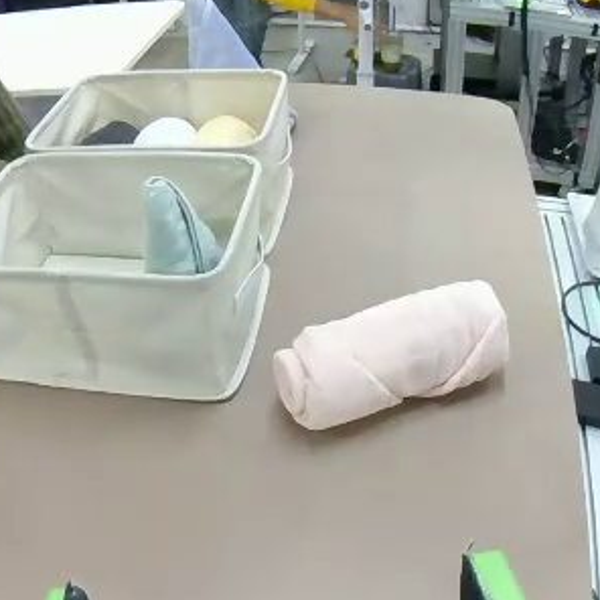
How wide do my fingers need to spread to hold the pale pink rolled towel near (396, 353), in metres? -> 0.084 metres.
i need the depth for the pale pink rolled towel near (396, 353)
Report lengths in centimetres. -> 60.3 centimetres.
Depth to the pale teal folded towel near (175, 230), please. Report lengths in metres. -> 0.585 metres.
